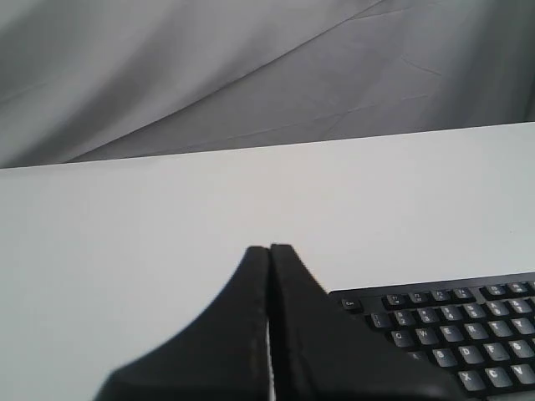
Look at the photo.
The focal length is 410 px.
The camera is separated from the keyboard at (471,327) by 32cm.
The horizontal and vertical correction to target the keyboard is 15cm to the right and 14cm down.
